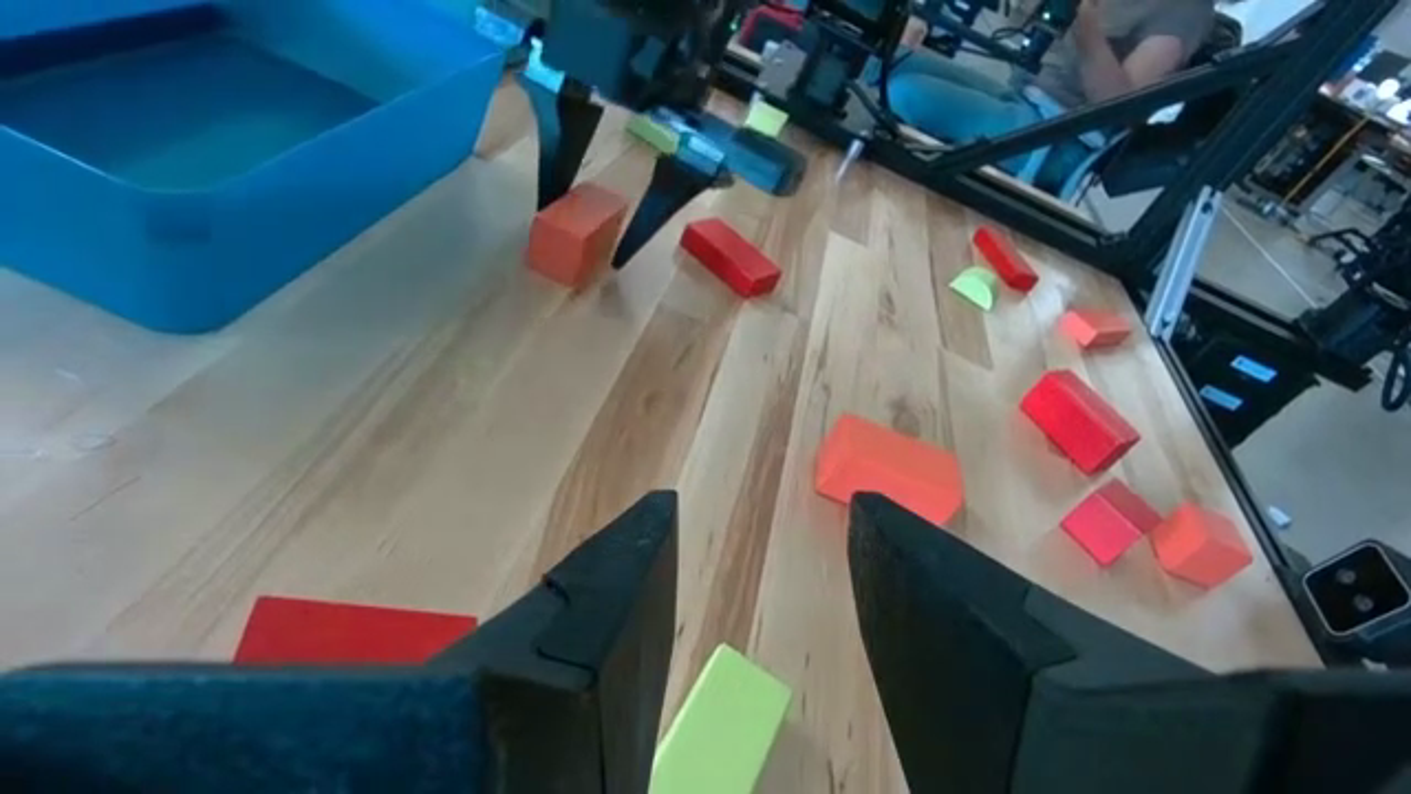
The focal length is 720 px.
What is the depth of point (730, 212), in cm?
51.5
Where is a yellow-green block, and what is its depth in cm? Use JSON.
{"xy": [717, 742], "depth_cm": 21.6}
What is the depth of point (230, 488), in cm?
23.5
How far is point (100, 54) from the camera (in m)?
0.366
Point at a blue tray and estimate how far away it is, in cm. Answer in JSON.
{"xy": [223, 129], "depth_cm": 36.5}
